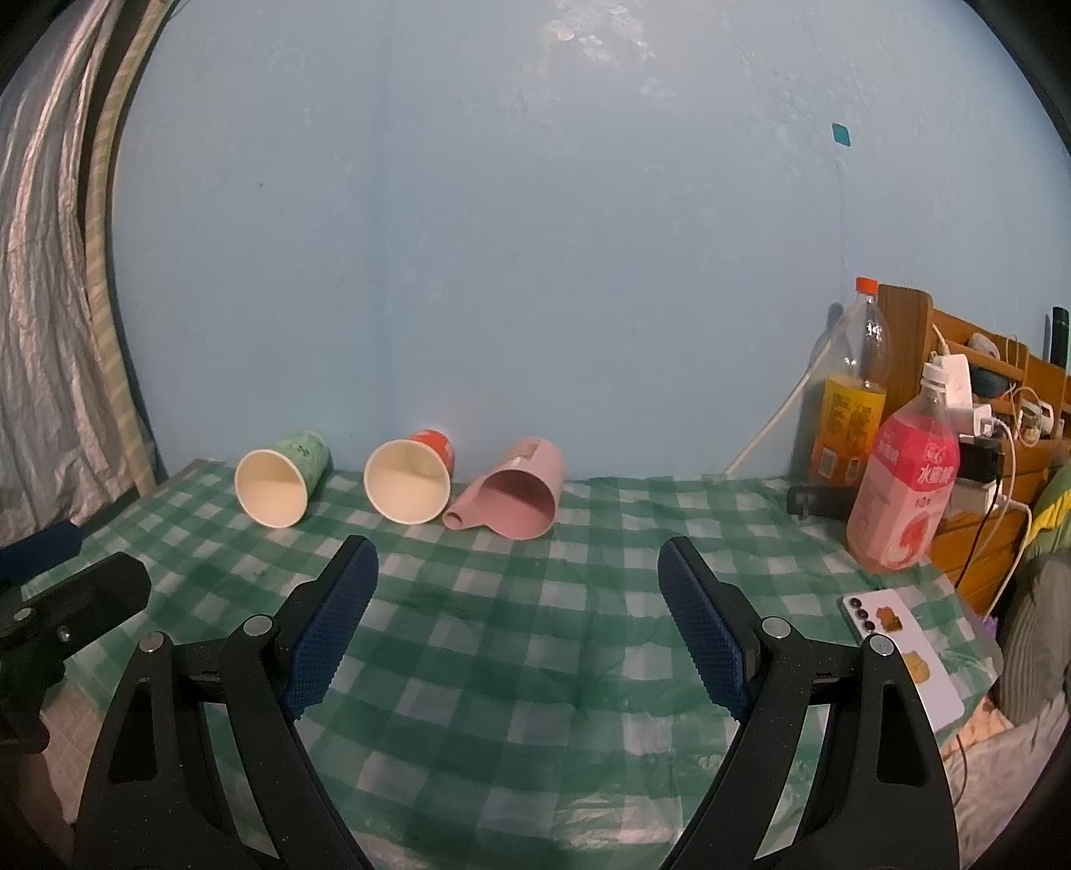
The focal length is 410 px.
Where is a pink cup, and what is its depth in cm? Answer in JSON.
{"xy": [515, 500], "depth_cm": 40.3}
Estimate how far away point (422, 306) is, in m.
0.42
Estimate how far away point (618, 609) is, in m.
0.28
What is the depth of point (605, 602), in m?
0.29
